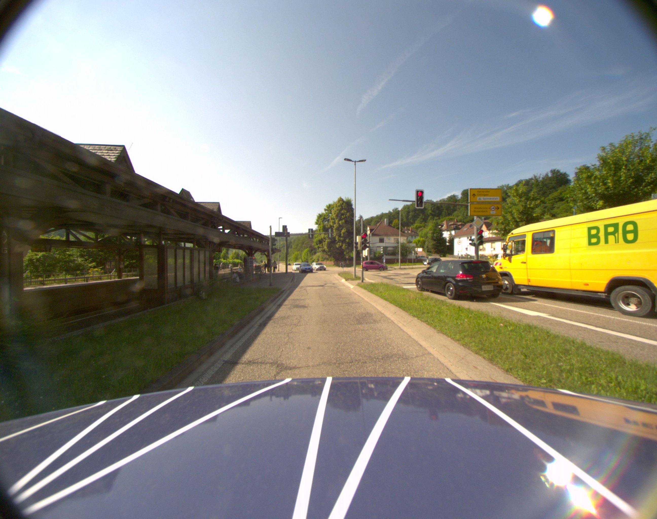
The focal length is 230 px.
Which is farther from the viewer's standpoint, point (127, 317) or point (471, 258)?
point (471, 258)

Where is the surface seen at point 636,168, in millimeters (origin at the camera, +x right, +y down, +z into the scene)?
(16817, -5105, 12647)

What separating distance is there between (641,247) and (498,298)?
11.4ft

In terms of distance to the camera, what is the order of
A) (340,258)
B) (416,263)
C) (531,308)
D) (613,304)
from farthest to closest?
1. (340,258)
2. (416,263)
3. (531,308)
4. (613,304)

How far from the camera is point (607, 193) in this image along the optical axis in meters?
13.1

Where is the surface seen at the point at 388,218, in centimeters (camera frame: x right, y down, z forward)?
(1662, -1224, 6543)

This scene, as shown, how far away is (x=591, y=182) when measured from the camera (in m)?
14.7

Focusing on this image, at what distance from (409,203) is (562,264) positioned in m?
10.6

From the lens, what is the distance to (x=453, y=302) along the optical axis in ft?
26.6

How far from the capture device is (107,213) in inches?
214

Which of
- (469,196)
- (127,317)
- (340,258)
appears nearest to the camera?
(127,317)

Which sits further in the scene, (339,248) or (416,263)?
(339,248)

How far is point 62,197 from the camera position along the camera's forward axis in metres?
4.49

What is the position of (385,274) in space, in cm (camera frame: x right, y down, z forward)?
(606, 135, 2519)

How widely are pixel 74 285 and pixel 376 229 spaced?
2244 inches

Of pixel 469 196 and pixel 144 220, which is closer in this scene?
pixel 144 220

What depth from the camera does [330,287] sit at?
1466 cm

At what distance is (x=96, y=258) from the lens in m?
28.3

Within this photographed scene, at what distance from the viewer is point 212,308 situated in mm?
7785

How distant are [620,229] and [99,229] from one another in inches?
576

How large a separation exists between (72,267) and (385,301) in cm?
3560

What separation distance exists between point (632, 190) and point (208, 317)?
2211cm

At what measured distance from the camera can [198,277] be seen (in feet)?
35.5
